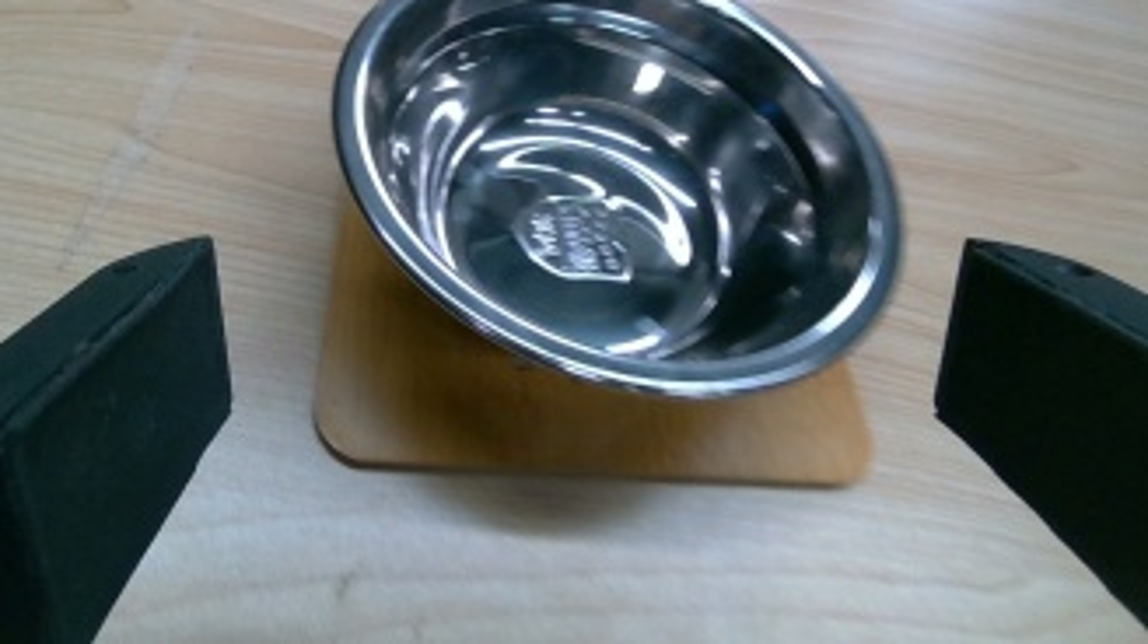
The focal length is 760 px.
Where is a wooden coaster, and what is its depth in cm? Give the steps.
Position in the image: (428, 404)
Opposite edges: (328, 328), (829, 486)
Span in the image = sqrt((829 - 328)^2 + (486 - 328)^2) = 525 px
Actual span ≈ 13.0 cm
Distance = focal length * actual span / span in the image = 760 * 13.0 / 525 = 18.8 cm
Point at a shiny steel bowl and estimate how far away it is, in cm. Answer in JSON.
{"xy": [614, 162], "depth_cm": 23.0}
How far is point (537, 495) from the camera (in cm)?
17.5
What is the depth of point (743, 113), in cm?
22.2
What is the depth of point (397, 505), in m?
0.17
